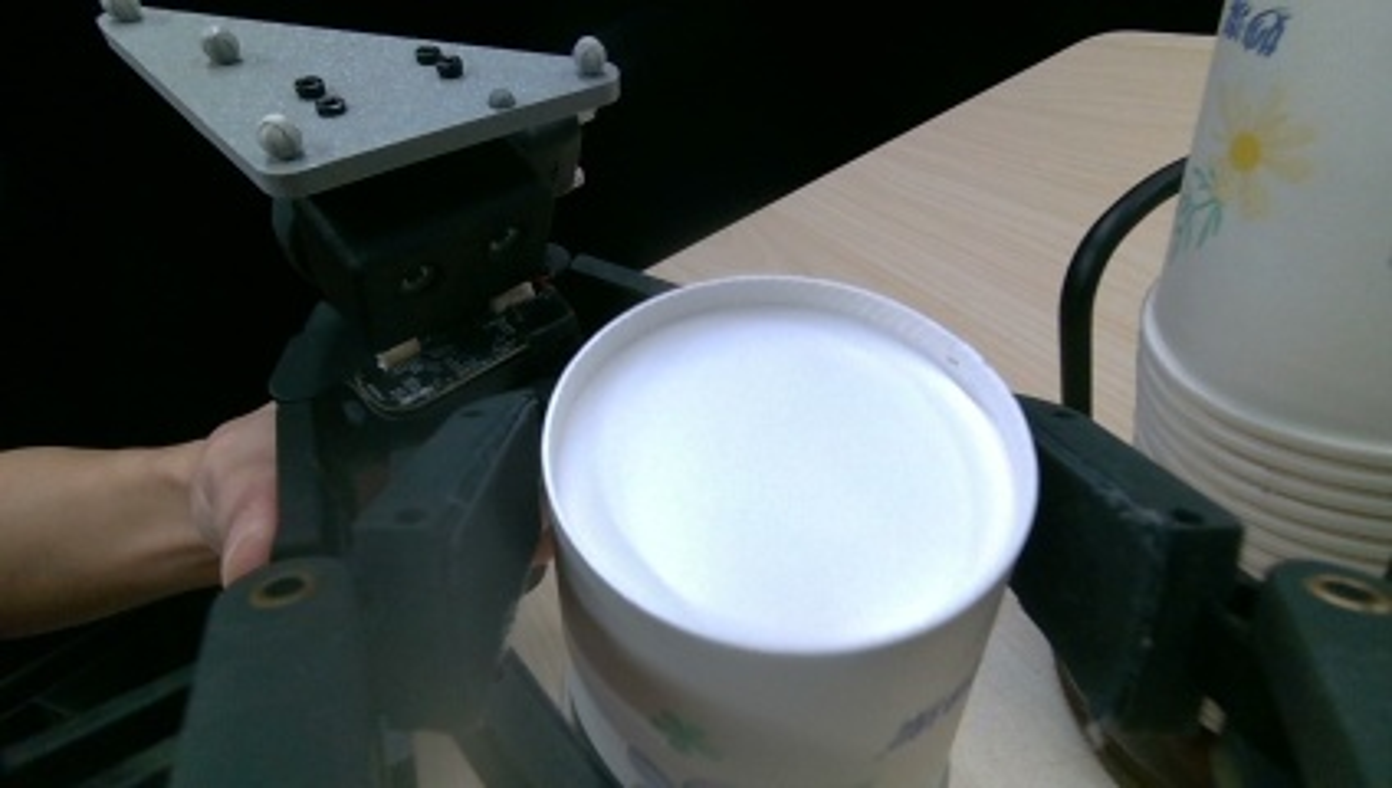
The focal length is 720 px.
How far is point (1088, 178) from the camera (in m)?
0.396
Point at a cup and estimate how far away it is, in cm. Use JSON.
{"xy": [789, 471], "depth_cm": 7.2}
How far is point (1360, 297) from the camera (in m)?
0.099
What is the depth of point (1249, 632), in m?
0.062
